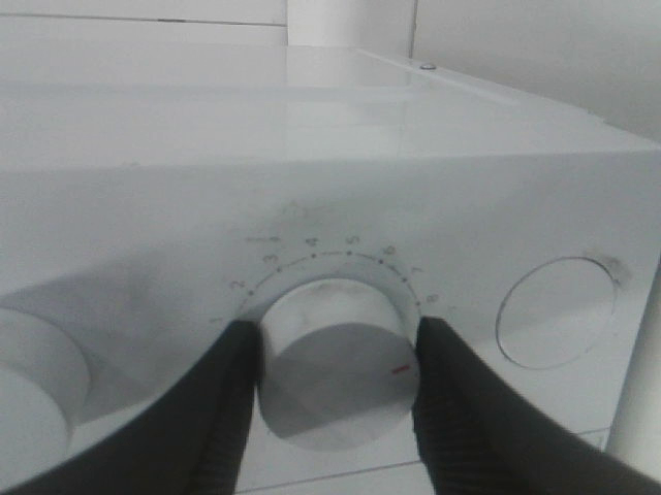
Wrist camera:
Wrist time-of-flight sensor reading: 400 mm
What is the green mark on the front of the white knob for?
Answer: The mark is red, not green.
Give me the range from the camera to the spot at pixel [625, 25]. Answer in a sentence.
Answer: The depth is 6.9 inches.
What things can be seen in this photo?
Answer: A white panel with a numbered dial, a white knob in the middle, part of another round white knob at the left, a round outlined disc at the right, and two dark gripper fingers.
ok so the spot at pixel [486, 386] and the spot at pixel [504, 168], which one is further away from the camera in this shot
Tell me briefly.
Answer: The spot at pixel [504, 168].
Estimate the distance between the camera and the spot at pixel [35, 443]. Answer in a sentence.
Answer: The spot at pixel [35, 443] sits about 4.1 inches away.
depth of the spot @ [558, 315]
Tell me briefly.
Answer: 5.7 inches or so.
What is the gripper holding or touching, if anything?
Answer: The gripper's dark fingers are around a round white knob.
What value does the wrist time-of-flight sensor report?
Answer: The wrist time-of-flight sensor reports 400 mm.
